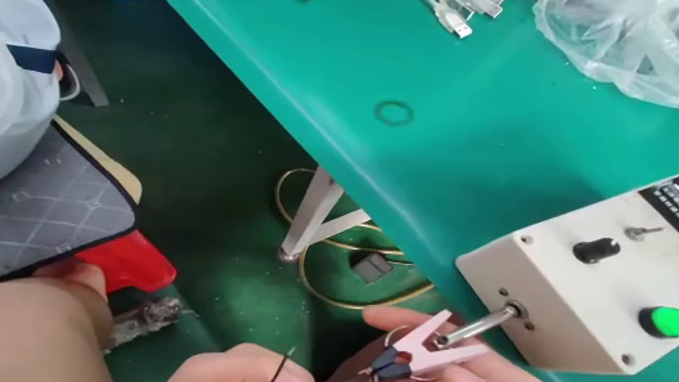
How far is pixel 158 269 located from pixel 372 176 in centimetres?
81.8

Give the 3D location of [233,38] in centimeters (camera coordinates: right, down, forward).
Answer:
(-7.9, -15.1, 32.3)

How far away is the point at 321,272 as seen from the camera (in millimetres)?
1084

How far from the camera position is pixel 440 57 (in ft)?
1.20

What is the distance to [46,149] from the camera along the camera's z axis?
0.53 meters

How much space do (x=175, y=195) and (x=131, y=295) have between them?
1.342 feet

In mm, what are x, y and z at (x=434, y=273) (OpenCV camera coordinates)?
(57, 66, 234)

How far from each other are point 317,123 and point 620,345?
0.24 m

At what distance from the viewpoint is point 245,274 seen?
98.8cm

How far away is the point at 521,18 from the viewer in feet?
1.44

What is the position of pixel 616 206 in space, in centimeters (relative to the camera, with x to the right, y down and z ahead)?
(15.0, 1.1, 21.3)

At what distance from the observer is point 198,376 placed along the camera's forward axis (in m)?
0.15

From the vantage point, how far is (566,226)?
0.20 m

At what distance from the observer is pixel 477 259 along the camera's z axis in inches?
8.49

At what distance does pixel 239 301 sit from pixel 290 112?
0.82 metres

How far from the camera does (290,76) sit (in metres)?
0.31
